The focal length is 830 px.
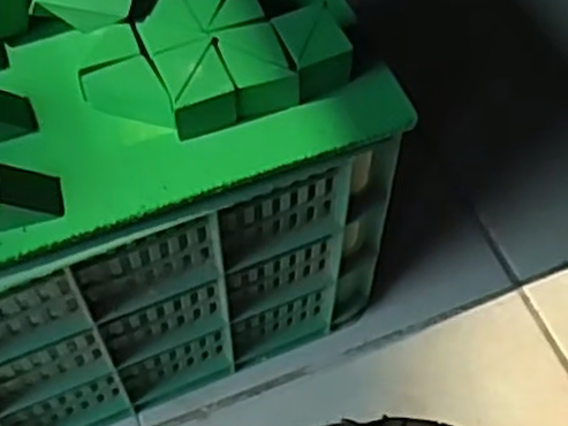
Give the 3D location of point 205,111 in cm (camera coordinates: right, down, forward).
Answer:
(-4.8, -6.3, 51.5)

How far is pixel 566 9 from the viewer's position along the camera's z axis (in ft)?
3.337

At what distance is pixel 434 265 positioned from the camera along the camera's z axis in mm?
851

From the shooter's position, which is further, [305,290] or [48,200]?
[305,290]

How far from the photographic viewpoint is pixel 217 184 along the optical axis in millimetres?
510

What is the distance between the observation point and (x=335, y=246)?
65.6 centimetres

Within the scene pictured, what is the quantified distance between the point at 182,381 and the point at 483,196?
0.369 metres

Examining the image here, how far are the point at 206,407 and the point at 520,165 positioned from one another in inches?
16.50

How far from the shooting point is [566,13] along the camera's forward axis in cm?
101.2

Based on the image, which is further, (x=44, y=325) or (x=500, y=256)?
(x=500, y=256)

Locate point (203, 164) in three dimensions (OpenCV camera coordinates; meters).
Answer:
(-0.050, -0.030, 0.517)

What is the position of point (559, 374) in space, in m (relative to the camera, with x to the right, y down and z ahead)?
(0.264, 0.155, 0.782)

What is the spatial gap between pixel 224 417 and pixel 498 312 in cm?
28.9

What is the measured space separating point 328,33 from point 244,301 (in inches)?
9.66

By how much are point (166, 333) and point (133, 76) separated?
23.3 cm

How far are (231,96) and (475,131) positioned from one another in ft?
1.463

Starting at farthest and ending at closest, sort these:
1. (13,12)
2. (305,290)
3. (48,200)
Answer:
(305,290)
(13,12)
(48,200)

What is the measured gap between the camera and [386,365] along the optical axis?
784 mm

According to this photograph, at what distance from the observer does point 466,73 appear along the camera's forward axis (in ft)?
3.056

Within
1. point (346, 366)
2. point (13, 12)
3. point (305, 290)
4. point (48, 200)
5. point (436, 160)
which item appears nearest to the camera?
point (48, 200)

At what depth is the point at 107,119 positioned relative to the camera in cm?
53.3

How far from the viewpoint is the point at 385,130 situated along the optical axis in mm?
538

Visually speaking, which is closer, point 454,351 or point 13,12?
point 13,12
